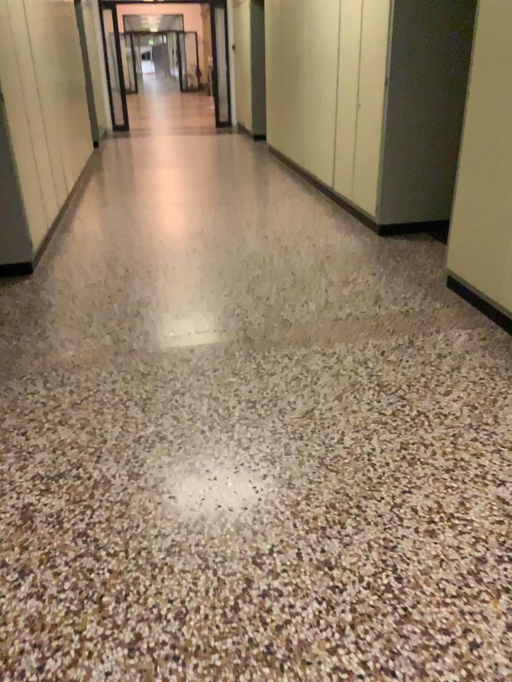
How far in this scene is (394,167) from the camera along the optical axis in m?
4.41

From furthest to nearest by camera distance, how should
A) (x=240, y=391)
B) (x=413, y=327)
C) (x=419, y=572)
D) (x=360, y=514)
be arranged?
(x=413, y=327)
(x=240, y=391)
(x=360, y=514)
(x=419, y=572)

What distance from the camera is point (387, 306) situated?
339cm

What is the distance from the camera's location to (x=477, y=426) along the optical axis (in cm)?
228

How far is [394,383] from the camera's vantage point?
2598 mm

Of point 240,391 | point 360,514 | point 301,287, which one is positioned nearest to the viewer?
point 360,514

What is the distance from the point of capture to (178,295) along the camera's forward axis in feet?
11.9

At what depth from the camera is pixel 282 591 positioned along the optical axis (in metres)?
1.61

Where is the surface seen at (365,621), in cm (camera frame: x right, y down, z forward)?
(30, 77, 152)

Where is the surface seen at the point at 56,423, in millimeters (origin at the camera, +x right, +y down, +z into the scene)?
(-825, 374, 2361)

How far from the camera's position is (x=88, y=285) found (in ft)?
12.6

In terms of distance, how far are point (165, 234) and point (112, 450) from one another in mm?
2885

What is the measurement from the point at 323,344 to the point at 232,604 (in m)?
1.62

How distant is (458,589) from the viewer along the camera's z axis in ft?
5.26

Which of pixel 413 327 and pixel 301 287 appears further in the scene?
pixel 301 287

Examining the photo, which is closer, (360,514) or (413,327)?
(360,514)

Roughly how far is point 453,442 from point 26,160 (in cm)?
344

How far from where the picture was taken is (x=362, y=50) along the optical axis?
4.66 metres

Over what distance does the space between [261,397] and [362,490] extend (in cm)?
71

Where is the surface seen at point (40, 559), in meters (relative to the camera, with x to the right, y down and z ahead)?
(-0.65, 0.69, 1.72)

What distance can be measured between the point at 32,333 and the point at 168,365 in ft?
2.94

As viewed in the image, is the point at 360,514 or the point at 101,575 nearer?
the point at 101,575

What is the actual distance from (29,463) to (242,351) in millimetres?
1180
